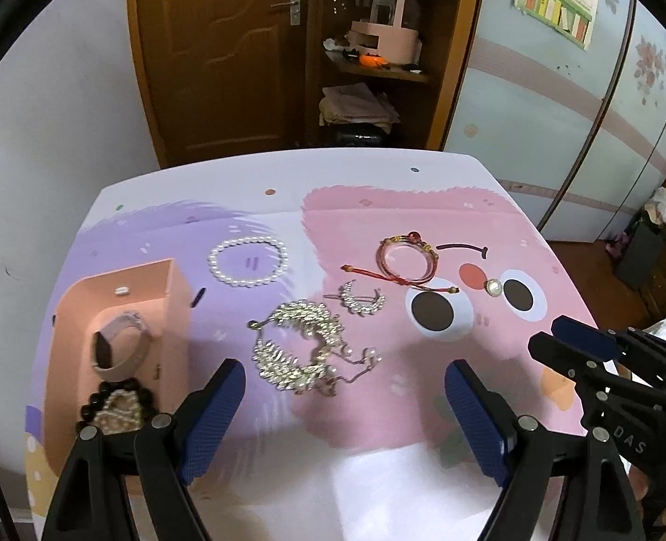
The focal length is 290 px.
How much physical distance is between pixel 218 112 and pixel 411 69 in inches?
39.20

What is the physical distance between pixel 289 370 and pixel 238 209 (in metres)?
0.202

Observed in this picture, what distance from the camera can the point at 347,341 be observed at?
0.224 m

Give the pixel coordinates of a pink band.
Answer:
(120, 343)

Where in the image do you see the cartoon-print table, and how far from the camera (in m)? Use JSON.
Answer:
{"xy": [390, 483], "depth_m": 0.154}

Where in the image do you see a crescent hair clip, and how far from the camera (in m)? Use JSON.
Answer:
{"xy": [362, 300], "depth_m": 0.249}

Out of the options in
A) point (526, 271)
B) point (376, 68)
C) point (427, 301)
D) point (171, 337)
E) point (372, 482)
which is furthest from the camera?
point (376, 68)

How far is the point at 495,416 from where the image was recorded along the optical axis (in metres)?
0.069

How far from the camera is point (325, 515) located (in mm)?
138

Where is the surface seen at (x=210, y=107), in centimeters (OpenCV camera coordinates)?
(-62.9, -84.6, 120.6)

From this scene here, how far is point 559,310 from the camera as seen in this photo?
253 millimetres

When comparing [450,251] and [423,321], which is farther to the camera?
[450,251]

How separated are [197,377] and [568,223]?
6.004 feet

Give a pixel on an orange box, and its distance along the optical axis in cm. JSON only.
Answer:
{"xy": [176, 298], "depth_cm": 20.0}

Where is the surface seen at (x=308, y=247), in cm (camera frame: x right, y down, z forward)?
(-2.4, -2.3, 28.4)

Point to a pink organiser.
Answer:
(386,36)

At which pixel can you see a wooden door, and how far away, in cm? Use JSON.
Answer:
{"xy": [223, 64], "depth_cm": 103.6}

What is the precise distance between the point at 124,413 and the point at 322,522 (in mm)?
162

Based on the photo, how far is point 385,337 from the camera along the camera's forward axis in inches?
8.92

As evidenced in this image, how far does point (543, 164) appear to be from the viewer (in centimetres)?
92.4

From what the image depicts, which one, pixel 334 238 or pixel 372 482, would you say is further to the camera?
pixel 334 238

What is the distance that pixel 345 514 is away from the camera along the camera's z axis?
0.139 metres

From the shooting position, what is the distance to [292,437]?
0.173 m
